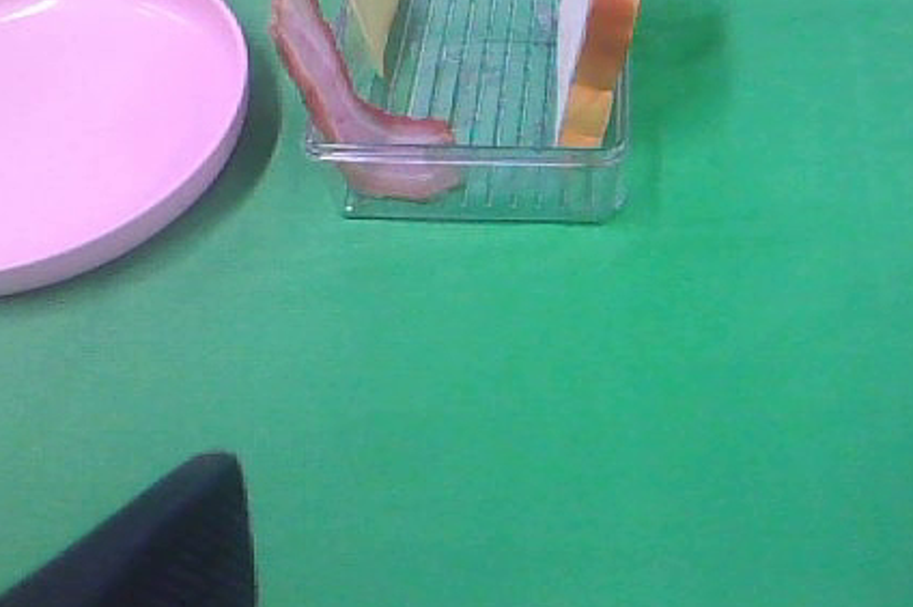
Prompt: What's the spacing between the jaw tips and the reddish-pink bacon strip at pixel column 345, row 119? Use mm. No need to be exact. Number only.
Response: 350

